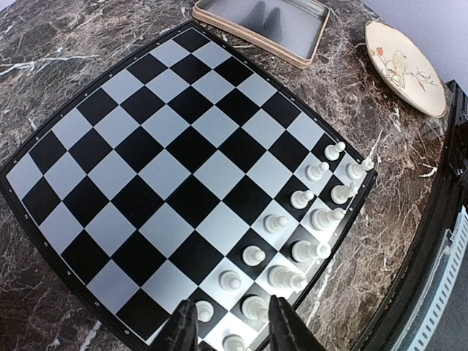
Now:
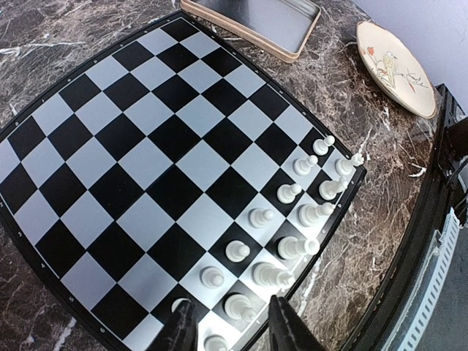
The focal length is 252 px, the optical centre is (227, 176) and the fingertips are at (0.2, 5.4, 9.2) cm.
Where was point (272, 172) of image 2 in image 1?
[285, 179]
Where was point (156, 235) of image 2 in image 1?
[177, 242]
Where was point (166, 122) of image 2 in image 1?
[182, 133]
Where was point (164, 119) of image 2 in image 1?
[181, 131]
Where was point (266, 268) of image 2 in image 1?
[281, 271]
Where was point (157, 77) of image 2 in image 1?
[172, 89]
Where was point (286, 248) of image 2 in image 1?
[299, 252]
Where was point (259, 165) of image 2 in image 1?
[273, 173]
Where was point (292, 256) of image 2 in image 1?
[305, 259]
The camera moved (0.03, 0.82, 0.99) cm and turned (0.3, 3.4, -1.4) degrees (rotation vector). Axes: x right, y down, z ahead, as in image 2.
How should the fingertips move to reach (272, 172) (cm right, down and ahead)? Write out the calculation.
Same point in image 1: (285, 179)
Lens distortion: small
Corrected for the turn = (285, 179) rotated by (-0.3, -3.4, 1.4) degrees = (269, 181)
Shift in y = 181 - 172 = 9 px, too small to triangulate
Depth ≈ 21.1 cm
Right of the camera = (x - centre x) × depth / focal length = (272 - 227) × 21.1 / 252 = 3.8 cm
Down from the camera = (y - centre y) × depth / focal length = (172 - 176) × 21.1 / 252 = -0.3 cm
Offset = (right, down, depth) - fingertips = (3.8, -0.3, 21.1) - (0.2, 5.4, 9.2) = (3.6, -5.7, 11.9) cm
Would closing now pinch that exact spot? no
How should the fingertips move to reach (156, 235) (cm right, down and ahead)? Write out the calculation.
Same point in image 1: (177, 242)
Lens distortion: small
Corrected for the turn = (177, 242) rotated by (-0.3, -3.4, 1.4) degrees = (160, 243)
Shift in y = 243 - 235 = 8 px, too small to triangulate
Depth ≈ 17.3 cm
Right of the camera ≈ -5.1 cm
Down from the camera ≈ 4.2 cm
Offset = (right, down, depth) - fingertips = (-5.1, 4.2, 17.3) - (0.2, 5.4, 9.2) = (-5.3, -1.2, 8.1) cm
Would closing now pinch that exact spot? no
